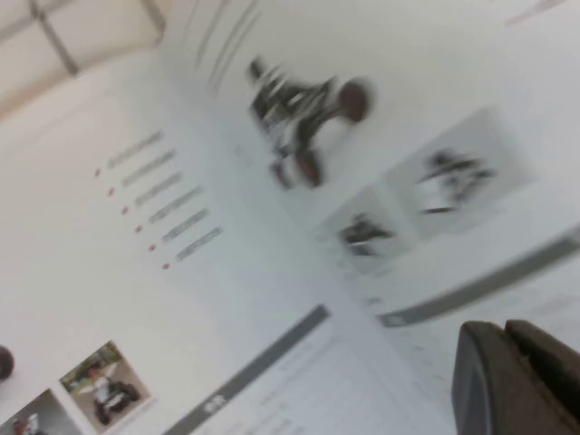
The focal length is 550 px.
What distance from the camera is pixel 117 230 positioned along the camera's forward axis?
0.819 feet

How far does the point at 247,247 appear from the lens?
0.26 metres

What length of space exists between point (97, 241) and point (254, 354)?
8.7cm

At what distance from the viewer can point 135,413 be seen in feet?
0.79

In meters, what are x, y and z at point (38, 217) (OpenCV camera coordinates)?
(-0.111, -0.004, 0.247)

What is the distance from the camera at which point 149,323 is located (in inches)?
9.66

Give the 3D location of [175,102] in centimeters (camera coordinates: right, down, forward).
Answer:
(-5.6, -6.1, 27.4)

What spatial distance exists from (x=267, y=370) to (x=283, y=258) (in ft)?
0.17

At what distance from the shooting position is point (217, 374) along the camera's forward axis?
24.6 centimetres

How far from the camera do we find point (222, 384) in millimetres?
245

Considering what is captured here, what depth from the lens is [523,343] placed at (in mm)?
99

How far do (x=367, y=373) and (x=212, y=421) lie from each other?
0.243 ft

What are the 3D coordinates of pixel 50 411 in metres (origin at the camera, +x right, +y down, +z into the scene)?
(-0.104, 0.082, 0.242)

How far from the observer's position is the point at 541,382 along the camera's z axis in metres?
0.09

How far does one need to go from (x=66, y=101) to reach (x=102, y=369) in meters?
0.12

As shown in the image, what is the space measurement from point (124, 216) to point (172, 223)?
0.02 meters

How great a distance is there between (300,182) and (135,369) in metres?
0.11

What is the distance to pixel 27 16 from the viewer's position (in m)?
0.28
